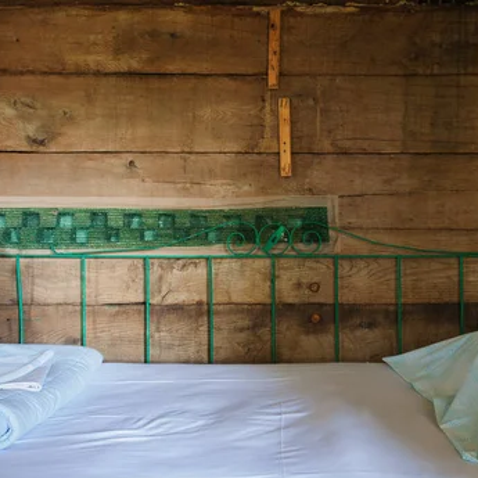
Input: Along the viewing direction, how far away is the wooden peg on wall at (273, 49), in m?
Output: 2.25 metres
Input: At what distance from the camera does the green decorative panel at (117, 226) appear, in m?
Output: 2.27 metres
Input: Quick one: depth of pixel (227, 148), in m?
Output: 2.27 metres
